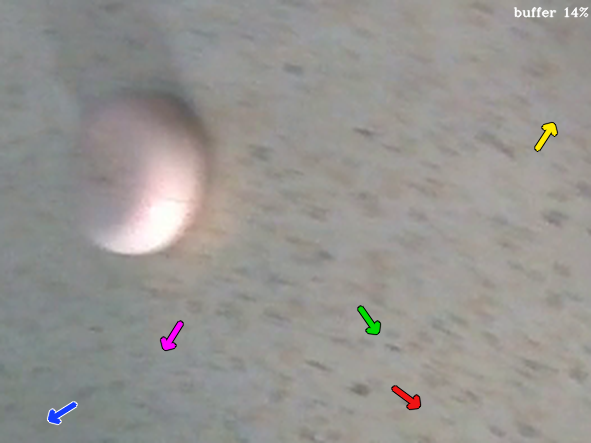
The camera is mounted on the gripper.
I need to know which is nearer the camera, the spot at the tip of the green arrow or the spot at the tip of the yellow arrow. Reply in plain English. The spot at the tip of the yellow arrow, it seems.
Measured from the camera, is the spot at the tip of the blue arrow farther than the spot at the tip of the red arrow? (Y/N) Y
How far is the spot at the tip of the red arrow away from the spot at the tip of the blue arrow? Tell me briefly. Around 6.3 inches.
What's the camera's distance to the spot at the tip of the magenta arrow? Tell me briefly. Around 11.2 inches.
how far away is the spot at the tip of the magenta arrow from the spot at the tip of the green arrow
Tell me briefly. About 3.4 inches apart.
